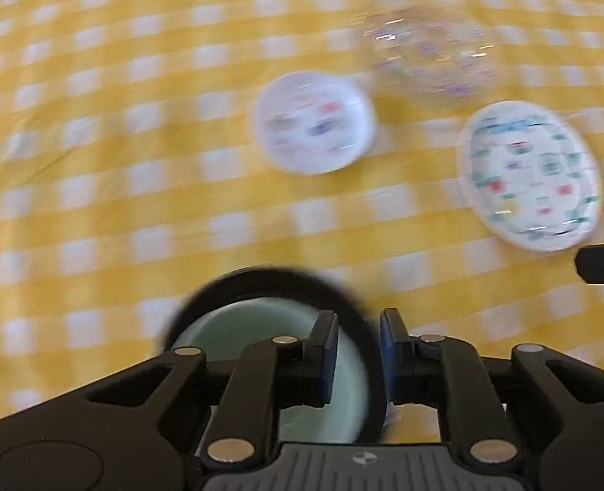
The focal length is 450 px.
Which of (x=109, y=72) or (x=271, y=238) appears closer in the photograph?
(x=271, y=238)

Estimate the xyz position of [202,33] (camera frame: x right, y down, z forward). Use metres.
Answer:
(-0.101, -0.200, 0.389)

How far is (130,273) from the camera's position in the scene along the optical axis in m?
0.326

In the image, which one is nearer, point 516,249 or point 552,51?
point 516,249

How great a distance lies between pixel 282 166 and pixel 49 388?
0.843 feet

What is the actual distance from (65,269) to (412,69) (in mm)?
351

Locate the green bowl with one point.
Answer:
[241, 335]

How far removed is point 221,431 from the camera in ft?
0.225

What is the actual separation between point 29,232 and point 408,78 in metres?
0.364

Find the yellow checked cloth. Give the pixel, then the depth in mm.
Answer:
[133, 148], 353 mm

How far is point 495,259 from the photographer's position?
344 mm

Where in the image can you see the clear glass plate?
[431,56]

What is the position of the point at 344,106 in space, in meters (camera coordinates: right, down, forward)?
(0.035, -0.118, 0.368)

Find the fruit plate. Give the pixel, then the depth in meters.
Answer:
(529, 174), 0.362 meters

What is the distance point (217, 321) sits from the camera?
222 mm

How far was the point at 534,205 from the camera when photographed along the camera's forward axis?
35.3cm

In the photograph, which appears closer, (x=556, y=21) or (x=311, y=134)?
(x=311, y=134)

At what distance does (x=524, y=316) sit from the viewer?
332 mm

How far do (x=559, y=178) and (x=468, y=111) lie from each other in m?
0.108

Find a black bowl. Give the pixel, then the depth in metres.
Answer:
[355,317], 0.230 metres

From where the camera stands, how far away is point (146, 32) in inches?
15.22

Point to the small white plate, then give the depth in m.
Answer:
(314, 130), 0.363 m

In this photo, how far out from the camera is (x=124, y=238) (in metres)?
0.333
